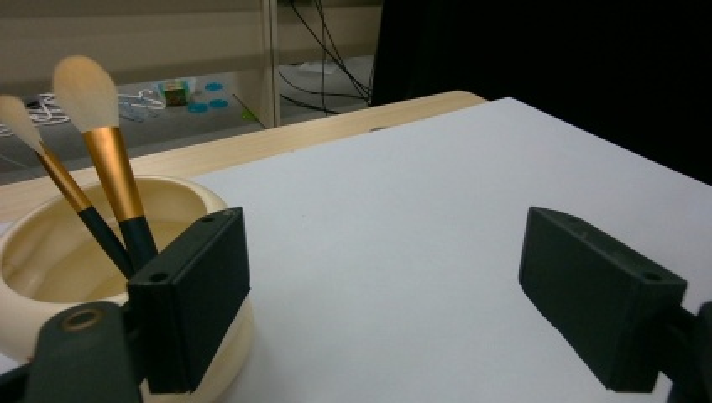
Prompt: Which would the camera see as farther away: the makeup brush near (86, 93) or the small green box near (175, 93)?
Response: small green box

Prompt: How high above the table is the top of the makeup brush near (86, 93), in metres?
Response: 0.152

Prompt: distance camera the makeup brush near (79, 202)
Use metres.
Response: 0.171

